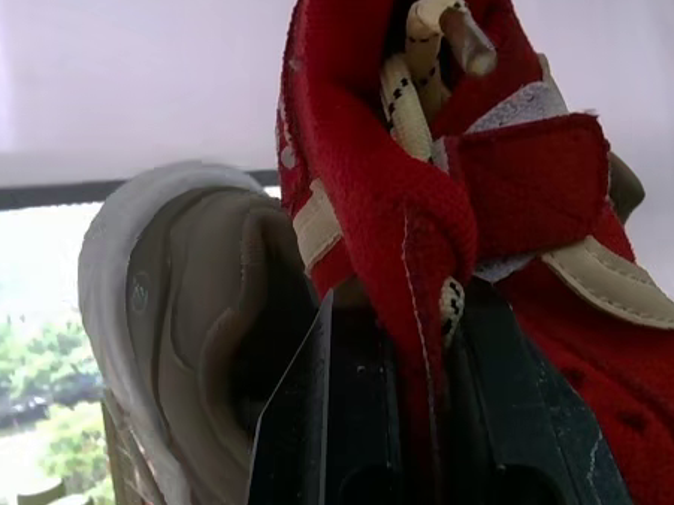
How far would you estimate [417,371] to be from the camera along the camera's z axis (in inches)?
2.66

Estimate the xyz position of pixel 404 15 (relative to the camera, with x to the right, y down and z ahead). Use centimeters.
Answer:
(1.1, -3.9, 9.5)

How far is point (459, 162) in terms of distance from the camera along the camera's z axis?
0.089 m

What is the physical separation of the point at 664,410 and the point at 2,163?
2.959 feet

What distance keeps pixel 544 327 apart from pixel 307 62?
56 millimetres

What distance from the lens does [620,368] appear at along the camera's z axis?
0.089 m

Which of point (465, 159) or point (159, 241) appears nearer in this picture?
point (465, 159)

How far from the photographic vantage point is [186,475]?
0.517 feet

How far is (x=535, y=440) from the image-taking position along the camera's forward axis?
0.198 ft

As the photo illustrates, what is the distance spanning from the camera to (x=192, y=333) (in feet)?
0.526

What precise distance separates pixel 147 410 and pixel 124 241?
5.5 cm

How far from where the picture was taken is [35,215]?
0.836 m

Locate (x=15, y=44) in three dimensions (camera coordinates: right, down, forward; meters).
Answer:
(-0.447, -0.290, 0.809)

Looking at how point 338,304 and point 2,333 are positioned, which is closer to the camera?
point 338,304

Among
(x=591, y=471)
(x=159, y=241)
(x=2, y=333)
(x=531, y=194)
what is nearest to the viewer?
(x=591, y=471)

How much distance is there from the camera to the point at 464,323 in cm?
7.1

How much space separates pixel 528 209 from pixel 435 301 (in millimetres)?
29

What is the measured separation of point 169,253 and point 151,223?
15mm

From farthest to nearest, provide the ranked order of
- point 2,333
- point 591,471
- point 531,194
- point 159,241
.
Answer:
point 2,333, point 159,241, point 531,194, point 591,471

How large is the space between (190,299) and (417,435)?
0.109m

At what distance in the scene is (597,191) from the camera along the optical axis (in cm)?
8.8

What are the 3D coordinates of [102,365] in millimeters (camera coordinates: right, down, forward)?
(-68, 33, 172)

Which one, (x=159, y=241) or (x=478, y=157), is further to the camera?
(x=159, y=241)
